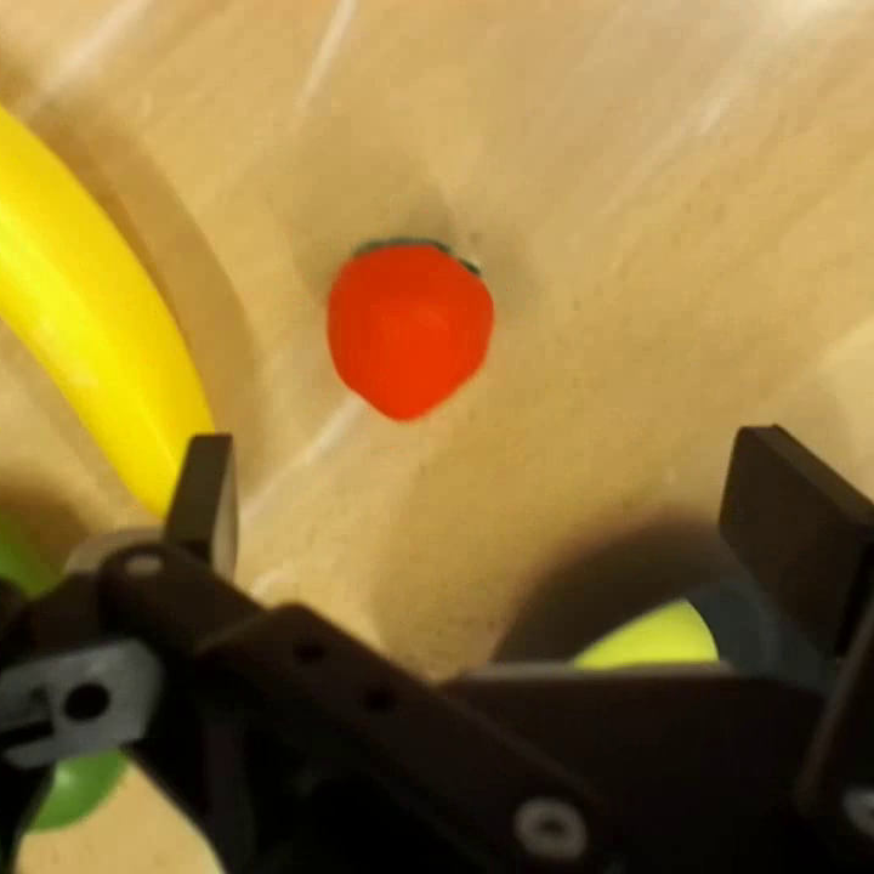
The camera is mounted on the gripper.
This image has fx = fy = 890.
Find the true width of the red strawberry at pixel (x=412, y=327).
47 millimetres
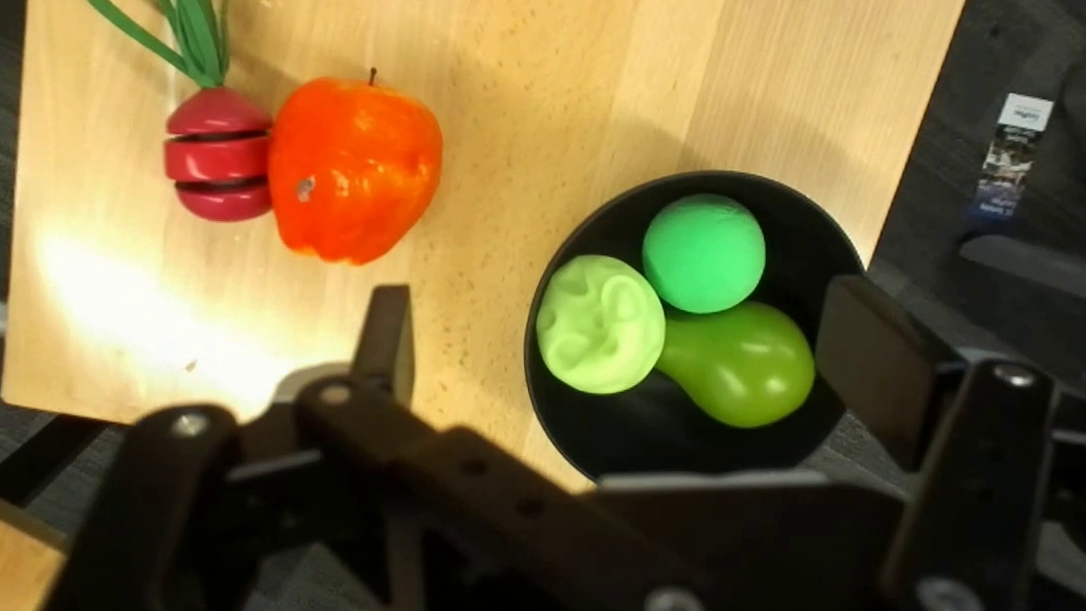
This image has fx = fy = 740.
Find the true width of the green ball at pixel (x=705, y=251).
56 millimetres
